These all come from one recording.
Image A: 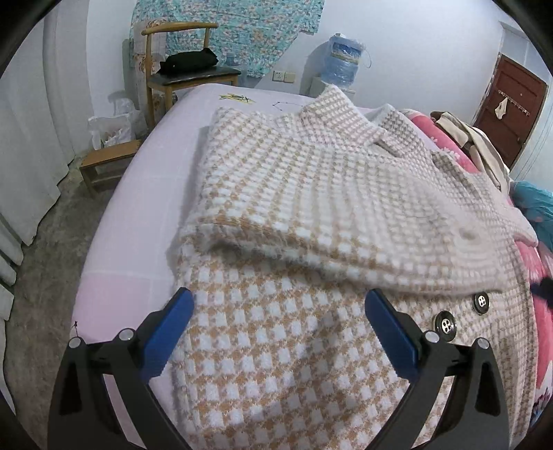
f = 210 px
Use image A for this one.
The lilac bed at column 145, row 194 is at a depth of 6.4 inches.
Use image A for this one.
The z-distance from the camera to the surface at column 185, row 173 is 7.3 inches.
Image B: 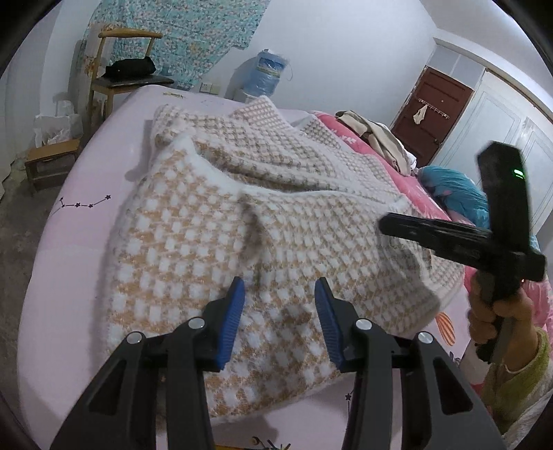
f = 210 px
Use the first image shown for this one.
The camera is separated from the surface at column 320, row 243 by 4.7 inches.
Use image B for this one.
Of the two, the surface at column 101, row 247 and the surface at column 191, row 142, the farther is the surface at column 191, row 142.
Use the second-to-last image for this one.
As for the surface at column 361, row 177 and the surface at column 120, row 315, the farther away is the surface at column 361, row 177.
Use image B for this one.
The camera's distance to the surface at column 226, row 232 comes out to 5.6 inches.
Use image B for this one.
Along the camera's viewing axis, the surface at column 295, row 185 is 8.4 inches out.
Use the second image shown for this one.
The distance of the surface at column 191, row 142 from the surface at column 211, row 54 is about 66.7 inches.
